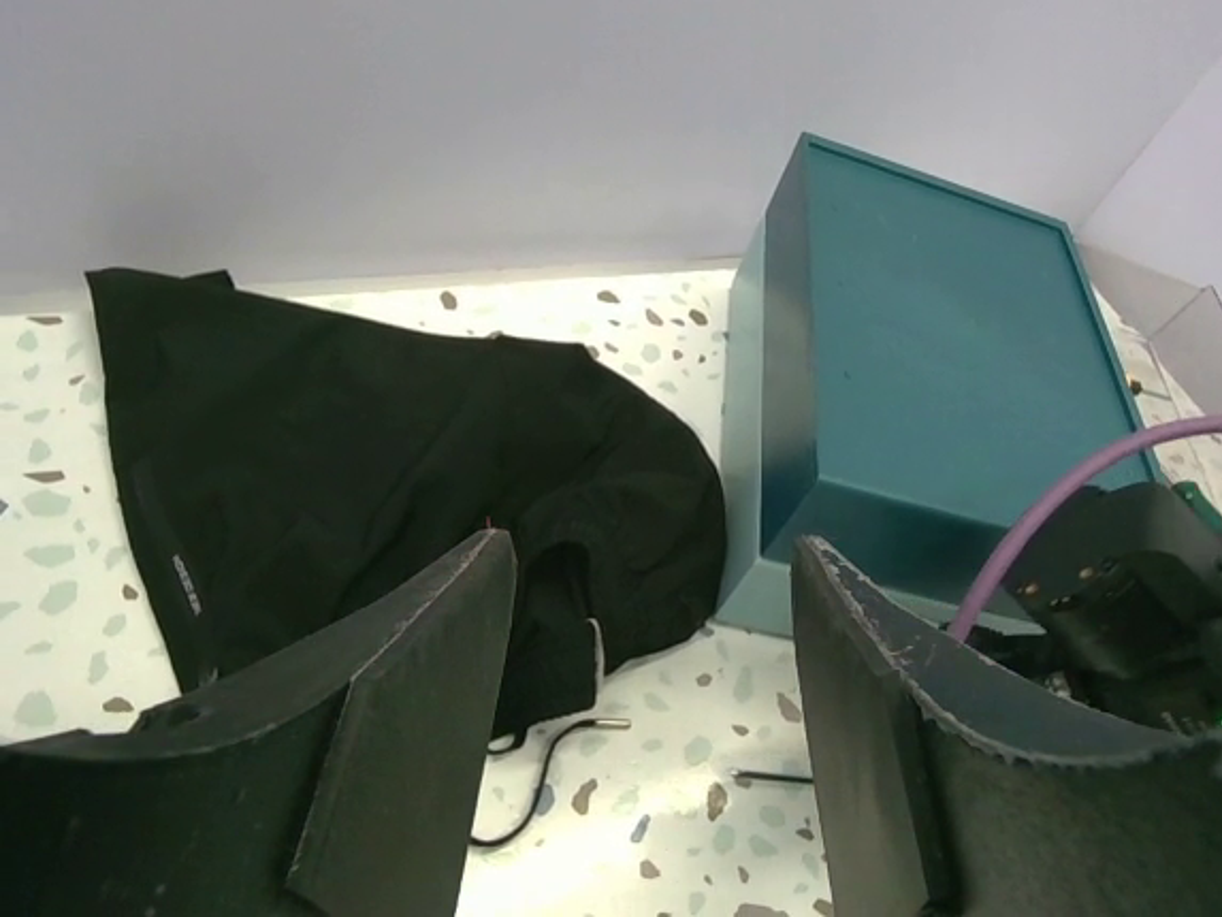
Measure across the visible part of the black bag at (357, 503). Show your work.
Real size ~ 34.8 cm
Edge pixels: (114, 469), (722, 556)
Size in pixels = sqrt((722 - 114)**2 + (556 - 469)**2) = 614 px
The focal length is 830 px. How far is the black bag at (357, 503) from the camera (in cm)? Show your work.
Distance = focal length * real size / size in pixels = 830 * 34.8 / 614 = 47.0 cm
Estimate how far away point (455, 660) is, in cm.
11.0
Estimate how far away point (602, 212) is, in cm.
68.5
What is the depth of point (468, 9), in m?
0.508
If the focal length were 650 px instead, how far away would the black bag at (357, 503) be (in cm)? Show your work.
Distance = focal length * real size / size in pixels = 650 * 34.8 / 614 = 36.8 cm
